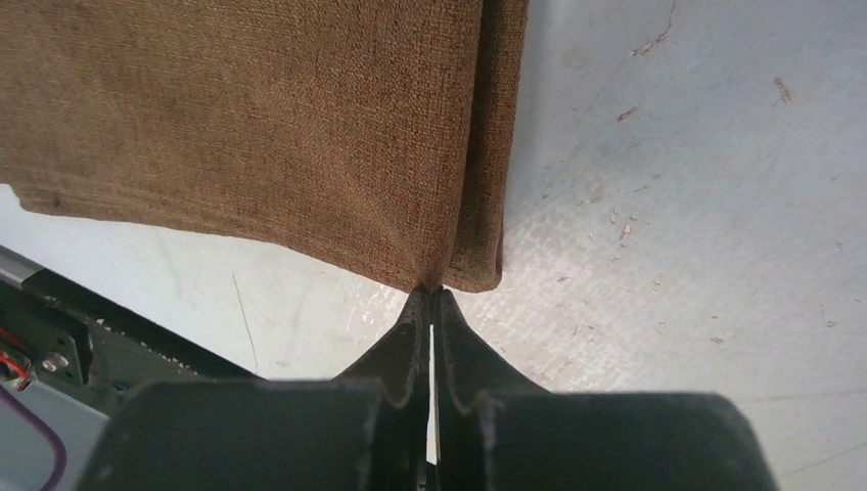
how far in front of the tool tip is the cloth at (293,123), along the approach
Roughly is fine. 2 inches.
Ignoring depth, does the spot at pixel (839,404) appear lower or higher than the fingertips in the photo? Lower.
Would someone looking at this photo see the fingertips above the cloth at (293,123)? No.
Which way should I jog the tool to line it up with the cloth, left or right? Left.
